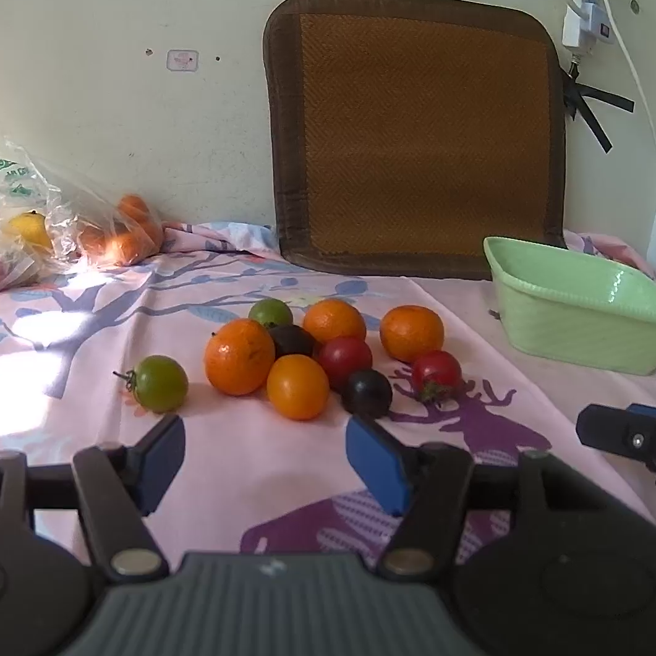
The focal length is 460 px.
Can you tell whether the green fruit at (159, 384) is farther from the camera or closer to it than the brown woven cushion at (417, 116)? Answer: Closer
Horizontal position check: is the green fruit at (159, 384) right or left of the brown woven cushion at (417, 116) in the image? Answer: Left
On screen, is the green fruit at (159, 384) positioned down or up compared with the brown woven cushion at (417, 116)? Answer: Down
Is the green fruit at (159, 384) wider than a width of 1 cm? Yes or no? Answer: Yes
